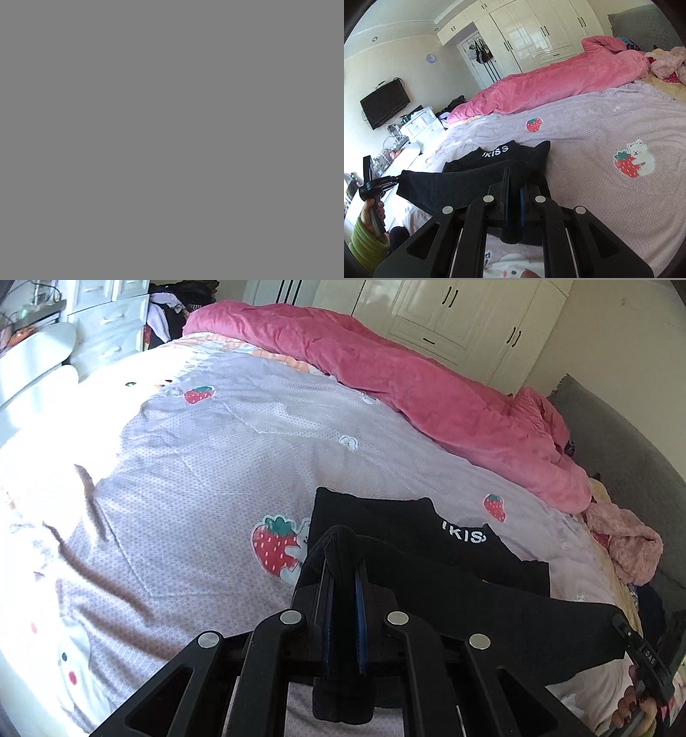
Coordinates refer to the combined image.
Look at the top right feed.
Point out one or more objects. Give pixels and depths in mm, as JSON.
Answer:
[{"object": "wardrobe", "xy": [536, 36], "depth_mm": 1905}]

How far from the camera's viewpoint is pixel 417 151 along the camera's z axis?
51.58 inches

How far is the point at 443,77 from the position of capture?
7.507 feet

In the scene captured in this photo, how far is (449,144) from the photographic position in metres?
0.67

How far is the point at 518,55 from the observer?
2.25m

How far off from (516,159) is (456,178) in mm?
180

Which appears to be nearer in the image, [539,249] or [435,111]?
[539,249]

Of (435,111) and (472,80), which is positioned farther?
(472,80)

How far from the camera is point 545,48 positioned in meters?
2.02

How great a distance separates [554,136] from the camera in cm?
33.7

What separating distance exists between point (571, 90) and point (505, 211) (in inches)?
19.08

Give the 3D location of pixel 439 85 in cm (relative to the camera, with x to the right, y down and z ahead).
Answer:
(-150.9, -112.6, 218.3)

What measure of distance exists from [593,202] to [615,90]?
42.2 centimetres

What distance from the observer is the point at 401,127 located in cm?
124.7

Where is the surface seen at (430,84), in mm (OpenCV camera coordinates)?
(-1603, -1084, 1974)

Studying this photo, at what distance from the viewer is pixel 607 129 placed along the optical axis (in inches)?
10.23

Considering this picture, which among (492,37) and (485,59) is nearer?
(492,37)

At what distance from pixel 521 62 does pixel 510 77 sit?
1122mm
